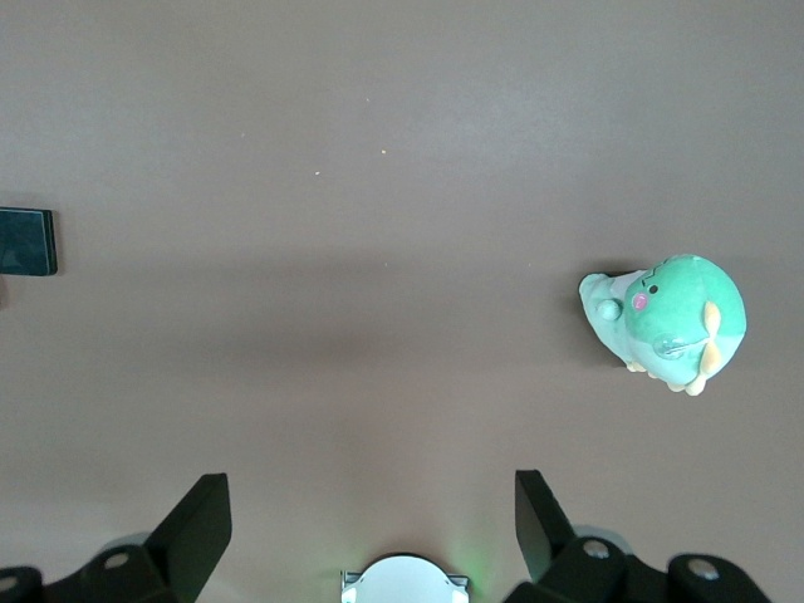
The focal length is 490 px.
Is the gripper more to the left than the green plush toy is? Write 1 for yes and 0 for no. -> 1
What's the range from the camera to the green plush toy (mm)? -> Along the camera's viewing axis, the green plush toy is 437 millimetres out.
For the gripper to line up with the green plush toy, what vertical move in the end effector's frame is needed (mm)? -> In gripper coordinates, the vertical delta from the gripper's pointing axis to the green plush toy is 13 millimetres up.
